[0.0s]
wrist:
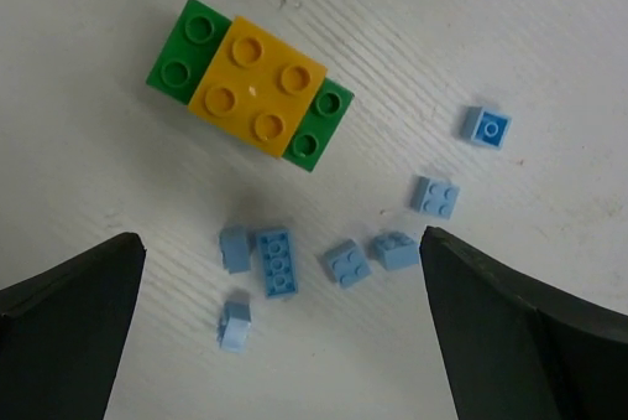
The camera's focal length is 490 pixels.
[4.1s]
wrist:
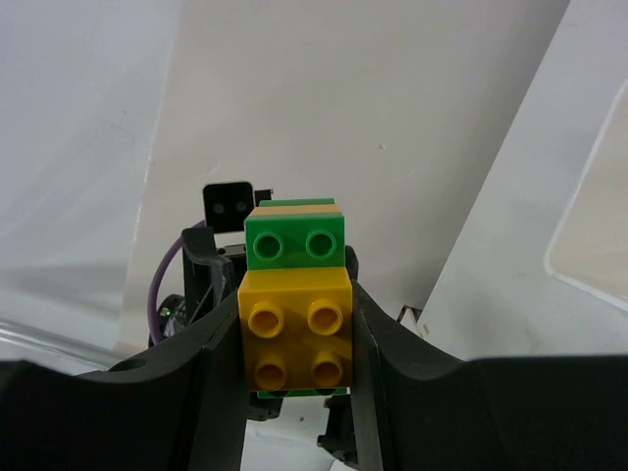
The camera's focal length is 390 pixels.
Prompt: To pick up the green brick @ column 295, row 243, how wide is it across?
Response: 1.7 cm.

